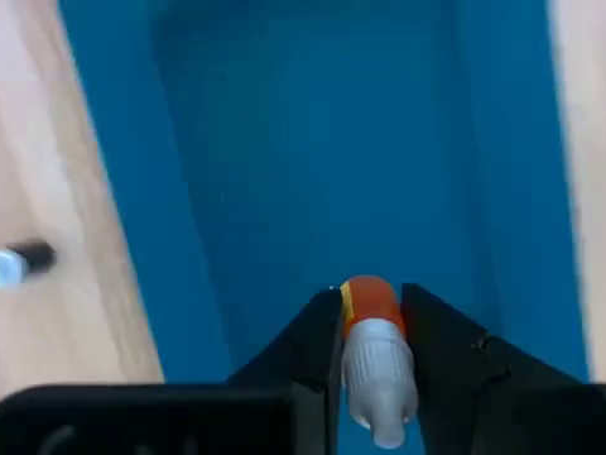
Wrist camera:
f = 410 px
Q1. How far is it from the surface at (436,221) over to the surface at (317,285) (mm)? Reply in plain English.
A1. The distance separating the surface at (436,221) and the surface at (317,285) is roughly 78 mm.

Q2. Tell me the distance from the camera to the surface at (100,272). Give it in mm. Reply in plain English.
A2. The camera is separated from the surface at (100,272) by 239 mm.

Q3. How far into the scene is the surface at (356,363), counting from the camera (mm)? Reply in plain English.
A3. The camera depth at the surface at (356,363) is 81 mm.

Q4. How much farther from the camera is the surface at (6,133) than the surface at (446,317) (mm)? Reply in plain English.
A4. In this image, the surface at (6,133) is behind the surface at (446,317) by roughly 149 mm.

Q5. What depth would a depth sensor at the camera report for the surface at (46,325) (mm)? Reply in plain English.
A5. Measured from the camera, the surface at (46,325) is 244 mm away.

